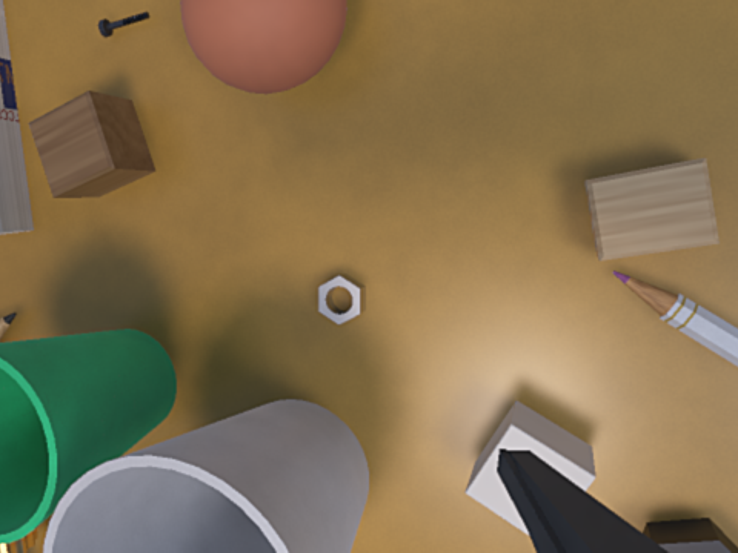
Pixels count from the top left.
how much do i slide the jaws over and up or down so they're lined up on the point at (581, 261)
A: right by 11.5 cm, up by 0.0 cm B: left by 11.5 cm, up by 0.0 cm
=> A
What's nearer the fingertips, the ball at (263, 40) or the bolt at (109, 26)?
A: the bolt B: the ball
=> B
In gripper terms, how much left/right and up/down until the tool tip points at the cube at (91, 146)?
A: left by 6.0 cm, up by 3.2 cm B: right by 6.0 cm, up by 3.2 cm C: left by 6.0 cm, down by 3.2 cm D: right by 6.0 cm, down by 3.2 cm
=> A
If the hand keeps moving straight where it points, how far until the fingertips are level with the cube at (540, 441)?
A: 8.4 cm B: 12.5 cm
=> A
The nut at (332, 309): still ahead of the fingertips after they advance 10 cm in the direction they face?
A: Yes B: No
=> A
Exercise: find the lateral displacement from the fingertips to the cup at (5, 432).
A: right by 9.5 cm B: left by 9.5 cm
=> B
I want to know the distance between the gripper fingertips and the cup at (242, 456).
A: 15.6 cm B: 7.7 cm
=> B
